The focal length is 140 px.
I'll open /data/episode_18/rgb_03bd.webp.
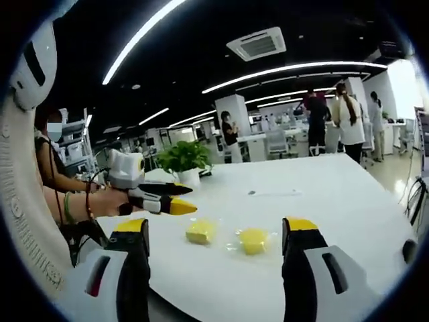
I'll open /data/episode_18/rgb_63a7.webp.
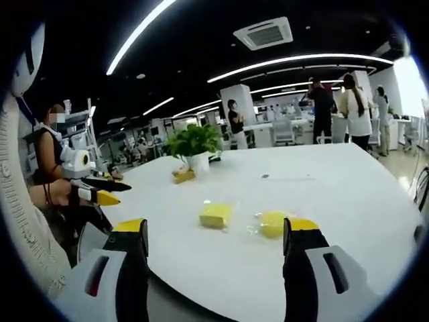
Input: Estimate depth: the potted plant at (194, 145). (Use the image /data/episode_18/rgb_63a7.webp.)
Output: 79.7 cm from the camera.
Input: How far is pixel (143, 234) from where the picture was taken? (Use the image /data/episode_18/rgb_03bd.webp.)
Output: About 8.4 cm from the camera.
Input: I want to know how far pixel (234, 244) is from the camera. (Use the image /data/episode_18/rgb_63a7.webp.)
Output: Maybe 31.1 cm.
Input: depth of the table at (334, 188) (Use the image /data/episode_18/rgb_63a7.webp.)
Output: The depth is 38.1 cm.
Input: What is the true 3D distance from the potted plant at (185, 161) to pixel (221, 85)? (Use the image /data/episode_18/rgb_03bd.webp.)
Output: About 388.3 cm, straight-line.
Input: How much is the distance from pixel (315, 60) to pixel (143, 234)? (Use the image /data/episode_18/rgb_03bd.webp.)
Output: Estimated: 470.7 cm.
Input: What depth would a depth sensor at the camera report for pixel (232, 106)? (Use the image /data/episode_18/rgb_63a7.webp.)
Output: 310.1 cm.
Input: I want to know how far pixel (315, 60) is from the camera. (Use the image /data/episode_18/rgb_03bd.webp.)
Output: The camera is 250.9 cm from pixel (315, 60).
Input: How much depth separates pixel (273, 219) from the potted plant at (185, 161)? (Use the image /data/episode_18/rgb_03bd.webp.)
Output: The potted plant at (185, 161) is farther by 43.4 cm.
